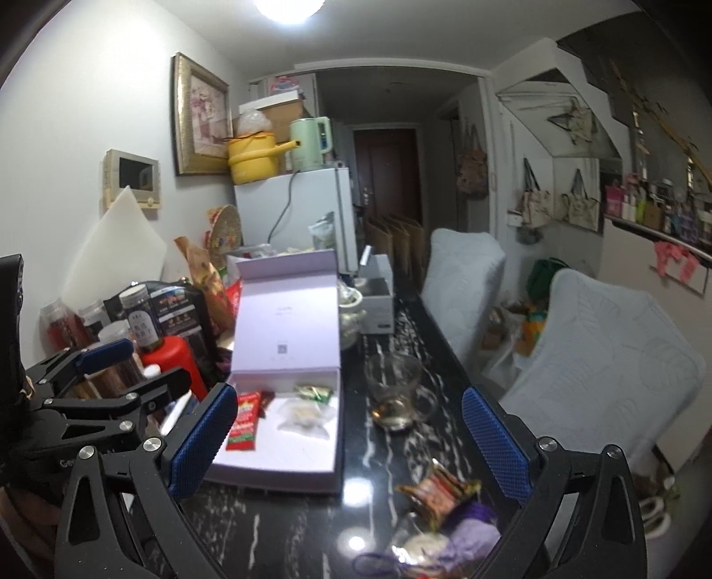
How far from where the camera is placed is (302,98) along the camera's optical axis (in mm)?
1093

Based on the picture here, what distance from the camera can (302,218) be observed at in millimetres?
1126

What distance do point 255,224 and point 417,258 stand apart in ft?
2.54

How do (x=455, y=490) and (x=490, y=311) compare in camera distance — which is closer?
(x=455, y=490)

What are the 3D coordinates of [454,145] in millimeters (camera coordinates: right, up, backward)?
(1215, 1843, -2649)

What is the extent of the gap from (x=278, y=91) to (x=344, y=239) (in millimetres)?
828

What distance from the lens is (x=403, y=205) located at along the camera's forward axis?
3876 millimetres

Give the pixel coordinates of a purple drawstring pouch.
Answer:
[471,535]

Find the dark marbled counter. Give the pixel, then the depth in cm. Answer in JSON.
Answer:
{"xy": [400, 339], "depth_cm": 67.5}

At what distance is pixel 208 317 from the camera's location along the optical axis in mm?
544

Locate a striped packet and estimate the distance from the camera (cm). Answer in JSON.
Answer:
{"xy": [438, 490], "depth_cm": 25.9}

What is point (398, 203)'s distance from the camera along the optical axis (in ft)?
12.69

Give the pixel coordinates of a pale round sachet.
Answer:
(422,546)

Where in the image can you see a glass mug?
[396, 392]

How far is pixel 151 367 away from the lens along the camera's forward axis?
372mm

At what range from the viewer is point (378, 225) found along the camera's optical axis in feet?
4.93

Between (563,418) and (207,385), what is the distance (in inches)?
31.13

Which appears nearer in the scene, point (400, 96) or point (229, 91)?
point (229, 91)

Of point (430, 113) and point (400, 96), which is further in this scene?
point (430, 113)

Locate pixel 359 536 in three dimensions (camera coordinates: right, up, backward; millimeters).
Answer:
(11, -290, -250)

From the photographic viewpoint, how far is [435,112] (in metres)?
2.61

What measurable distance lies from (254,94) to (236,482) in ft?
6.58
